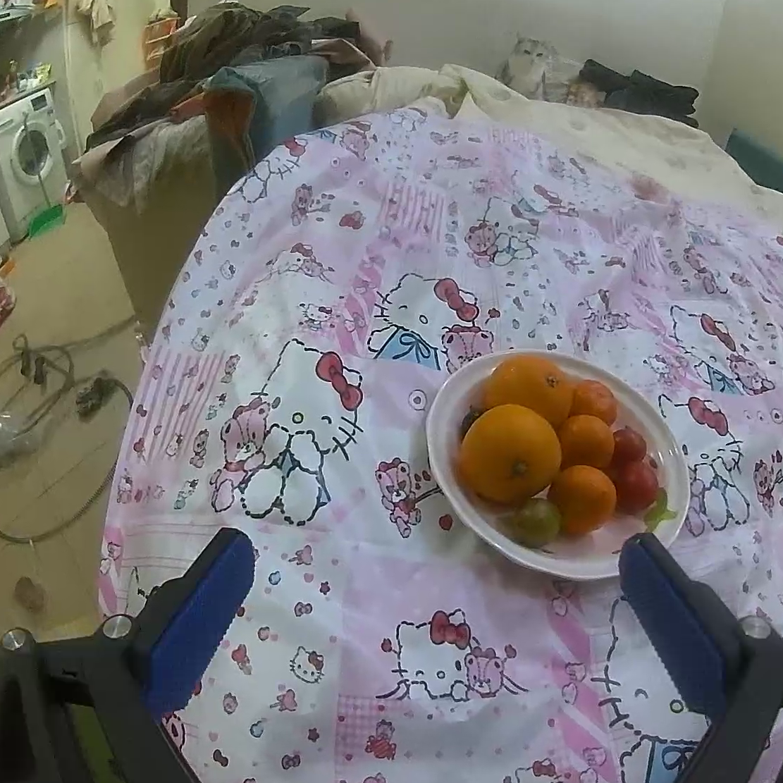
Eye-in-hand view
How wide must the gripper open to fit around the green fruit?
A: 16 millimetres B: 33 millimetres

B

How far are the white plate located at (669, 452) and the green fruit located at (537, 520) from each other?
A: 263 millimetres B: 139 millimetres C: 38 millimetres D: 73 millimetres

B

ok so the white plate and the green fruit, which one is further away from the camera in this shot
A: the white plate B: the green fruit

A

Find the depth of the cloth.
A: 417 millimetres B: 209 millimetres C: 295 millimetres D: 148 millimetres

B

